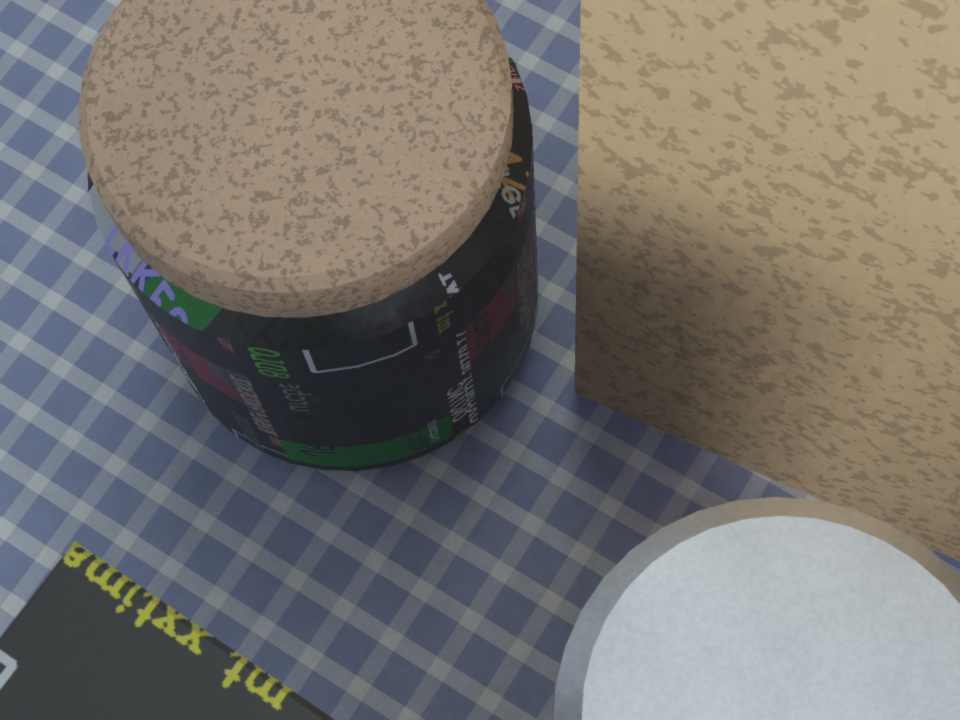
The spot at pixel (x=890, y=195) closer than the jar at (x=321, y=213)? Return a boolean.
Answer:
True
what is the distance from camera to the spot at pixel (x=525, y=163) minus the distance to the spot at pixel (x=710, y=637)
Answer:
The range offset of the spot at pixel (x=525, y=163) beyond the spot at pixel (x=710, y=637) is 77 mm.
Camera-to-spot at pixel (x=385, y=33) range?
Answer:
By my estimate, the spot at pixel (x=385, y=33) is 294 mm from the camera.
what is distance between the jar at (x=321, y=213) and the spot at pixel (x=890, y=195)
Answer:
The straight-line distance between the jar at (x=321, y=213) and the spot at pixel (x=890, y=195) is 99 mm.
